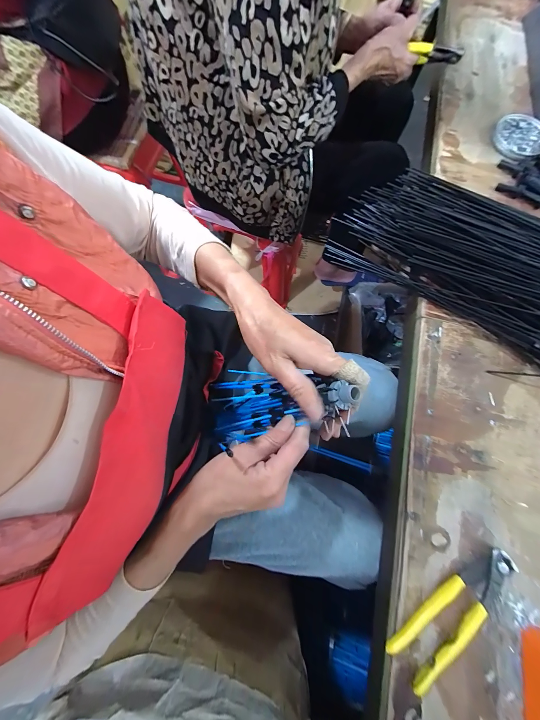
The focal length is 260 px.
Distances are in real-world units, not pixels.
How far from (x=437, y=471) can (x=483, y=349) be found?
181mm

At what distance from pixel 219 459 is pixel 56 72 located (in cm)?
87.6

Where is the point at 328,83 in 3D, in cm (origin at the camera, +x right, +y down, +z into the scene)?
(10.2, -48.4, 46.2)

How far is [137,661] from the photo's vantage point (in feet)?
1.117

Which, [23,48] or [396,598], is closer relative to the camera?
[396,598]

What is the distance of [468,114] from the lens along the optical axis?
47.0 centimetres

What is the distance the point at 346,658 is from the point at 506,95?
1308mm

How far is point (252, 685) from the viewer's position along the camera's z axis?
1.124 feet

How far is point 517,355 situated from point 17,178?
539 mm

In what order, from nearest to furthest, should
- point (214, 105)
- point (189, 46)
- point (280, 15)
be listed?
1. point (280, 15)
2. point (189, 46)
3. point (214, 105)

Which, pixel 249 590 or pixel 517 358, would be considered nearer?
pixel 517 358

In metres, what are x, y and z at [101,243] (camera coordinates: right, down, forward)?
(-0.126, -0.087, 0.198)

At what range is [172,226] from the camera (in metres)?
0.314

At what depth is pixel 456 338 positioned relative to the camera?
0.372m

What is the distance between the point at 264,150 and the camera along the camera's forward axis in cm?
48.0

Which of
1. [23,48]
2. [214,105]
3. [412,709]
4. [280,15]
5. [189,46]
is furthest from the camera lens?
[23,48]

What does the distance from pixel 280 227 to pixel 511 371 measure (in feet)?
1.950

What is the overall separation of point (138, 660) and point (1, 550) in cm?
35.3

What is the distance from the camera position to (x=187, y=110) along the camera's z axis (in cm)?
50.6

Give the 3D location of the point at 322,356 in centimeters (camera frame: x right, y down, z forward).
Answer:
(4.5, -0.3, 22.2)

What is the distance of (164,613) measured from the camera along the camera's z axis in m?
0.420

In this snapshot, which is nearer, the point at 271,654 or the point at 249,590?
the point at 271,654

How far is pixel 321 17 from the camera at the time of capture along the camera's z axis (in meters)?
0.406
